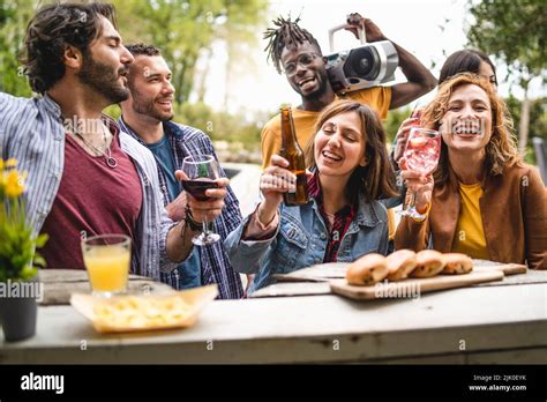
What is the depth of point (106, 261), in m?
1.39
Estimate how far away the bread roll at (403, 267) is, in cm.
153.4
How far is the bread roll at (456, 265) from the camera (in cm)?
161.5
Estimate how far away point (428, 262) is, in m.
1.57
